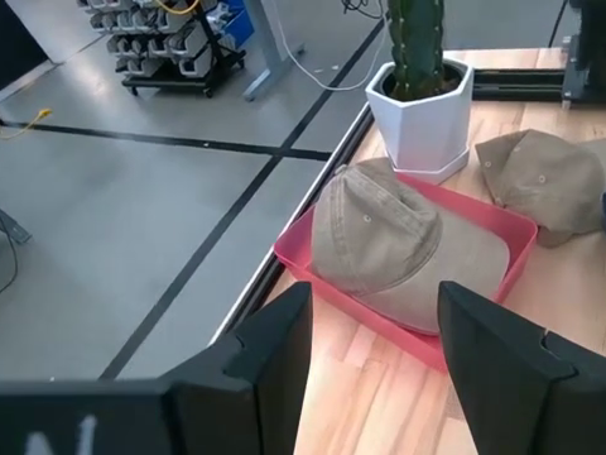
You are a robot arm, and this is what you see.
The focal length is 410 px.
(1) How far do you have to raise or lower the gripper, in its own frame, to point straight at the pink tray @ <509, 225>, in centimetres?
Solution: Go 9.5 centimetres down.
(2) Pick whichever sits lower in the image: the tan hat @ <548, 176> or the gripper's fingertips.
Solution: The gripper's fingertips are lower in the image.
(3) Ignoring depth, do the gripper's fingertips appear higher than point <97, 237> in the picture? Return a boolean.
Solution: False.
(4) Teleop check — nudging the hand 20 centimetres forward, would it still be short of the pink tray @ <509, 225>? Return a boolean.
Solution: true
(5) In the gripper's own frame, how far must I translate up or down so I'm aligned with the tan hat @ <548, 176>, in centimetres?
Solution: You'd move 4.6 centimetres down.
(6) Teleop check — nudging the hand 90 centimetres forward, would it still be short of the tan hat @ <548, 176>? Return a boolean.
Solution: false
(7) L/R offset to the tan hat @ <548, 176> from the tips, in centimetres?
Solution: Looks like 23.1 centimetres right.
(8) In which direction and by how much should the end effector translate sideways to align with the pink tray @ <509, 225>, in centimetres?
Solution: Just about 17.8 centimetres right.
